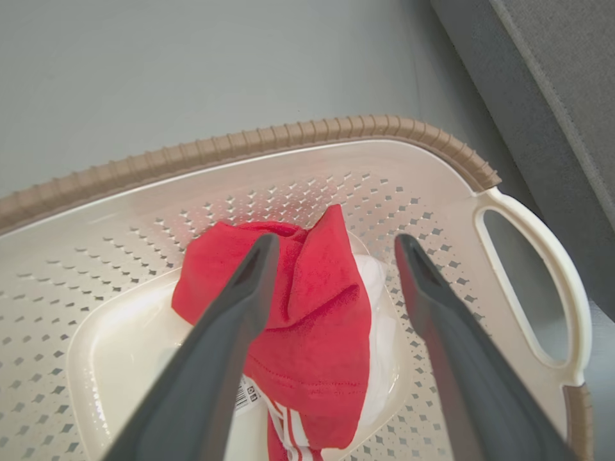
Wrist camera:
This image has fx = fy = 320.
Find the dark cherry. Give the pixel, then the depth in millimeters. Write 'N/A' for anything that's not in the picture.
N/A
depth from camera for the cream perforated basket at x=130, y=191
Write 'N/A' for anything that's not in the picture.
~147 mm.
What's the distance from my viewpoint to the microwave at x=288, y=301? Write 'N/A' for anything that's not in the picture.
N/A
